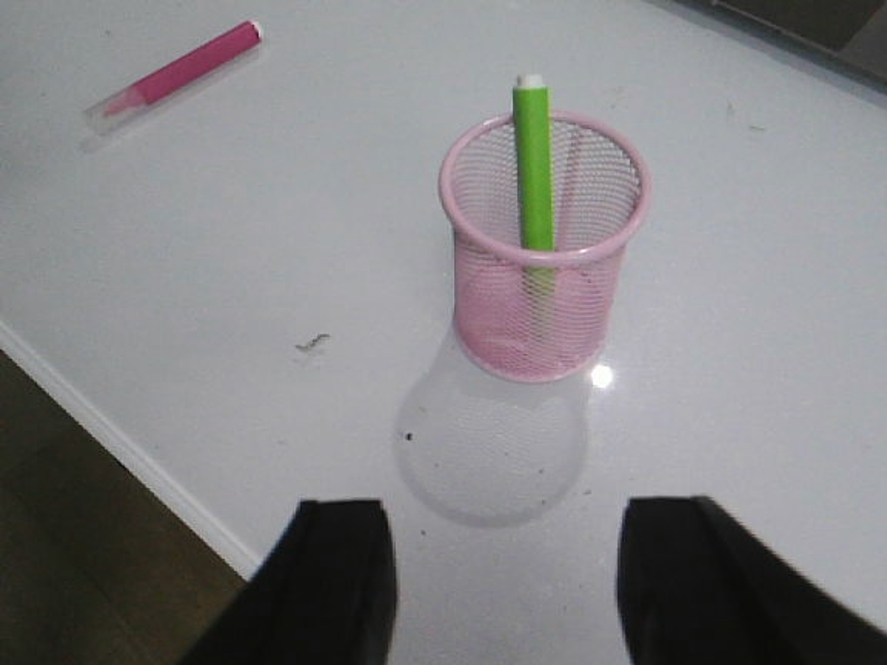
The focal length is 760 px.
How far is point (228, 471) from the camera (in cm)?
35.3
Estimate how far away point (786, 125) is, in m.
0.493
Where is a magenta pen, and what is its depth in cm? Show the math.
Pixel: (151, 88)
Edge pixels: (90, 125), (258, 26)
Span in pixels = √((258 - 90)² + (125 - 26)²) = 195 px
Actual span ≈ 12.8 cm
Depth = focal length · actual span / span in pixels = 760 · 12.8 / 195 = 49.9 cm
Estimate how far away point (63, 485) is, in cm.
113.6
